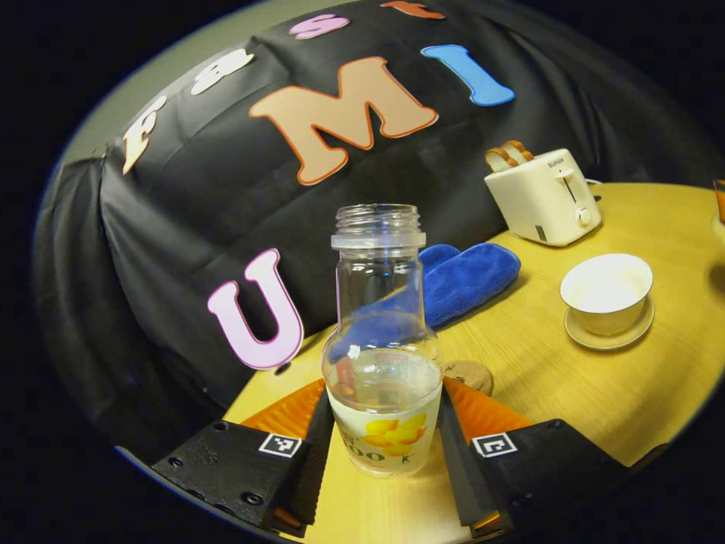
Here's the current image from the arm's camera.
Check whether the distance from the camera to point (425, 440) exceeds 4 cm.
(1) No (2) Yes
2
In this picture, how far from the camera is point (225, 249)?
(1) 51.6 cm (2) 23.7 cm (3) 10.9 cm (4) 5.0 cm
1
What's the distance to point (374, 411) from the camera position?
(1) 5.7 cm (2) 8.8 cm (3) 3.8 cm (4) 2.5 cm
2
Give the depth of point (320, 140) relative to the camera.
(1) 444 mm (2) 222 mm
1
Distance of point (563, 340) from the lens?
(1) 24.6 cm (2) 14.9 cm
2
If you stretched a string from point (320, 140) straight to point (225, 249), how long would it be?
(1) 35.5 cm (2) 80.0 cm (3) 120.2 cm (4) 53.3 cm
1
